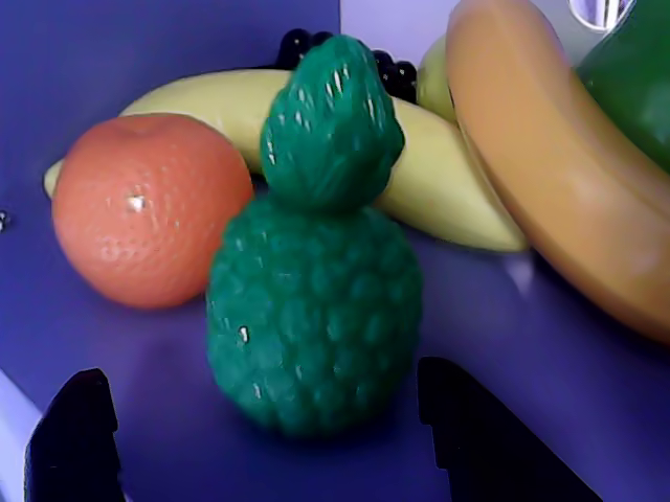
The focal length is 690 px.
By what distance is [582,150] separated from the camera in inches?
6.32

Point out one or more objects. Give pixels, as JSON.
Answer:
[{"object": "green pineapple", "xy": [313, 315]}, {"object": "banana", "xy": [555, 178]}]

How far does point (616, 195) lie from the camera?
0.511ft

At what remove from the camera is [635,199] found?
0.154m

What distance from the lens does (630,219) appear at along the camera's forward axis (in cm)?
15.5
